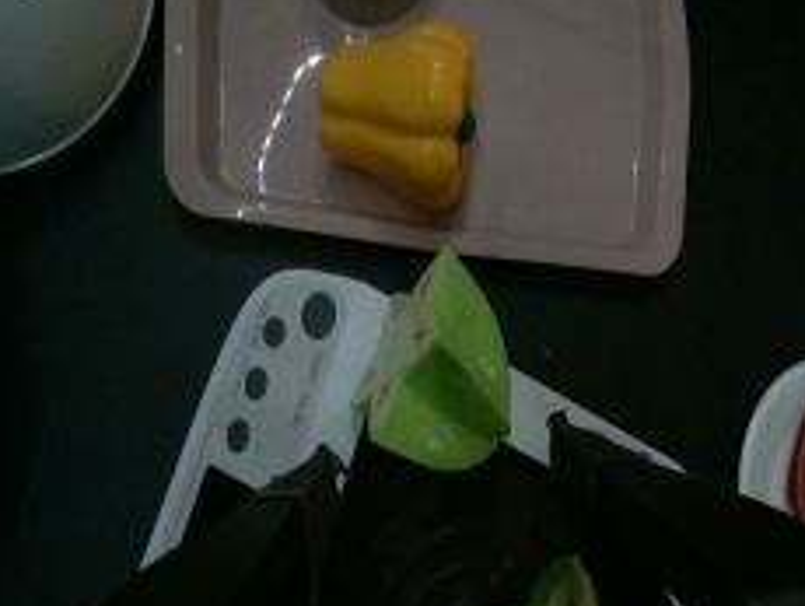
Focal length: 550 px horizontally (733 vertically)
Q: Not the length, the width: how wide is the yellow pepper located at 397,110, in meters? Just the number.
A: 0.058
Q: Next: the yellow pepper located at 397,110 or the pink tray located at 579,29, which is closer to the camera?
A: yellow pepper
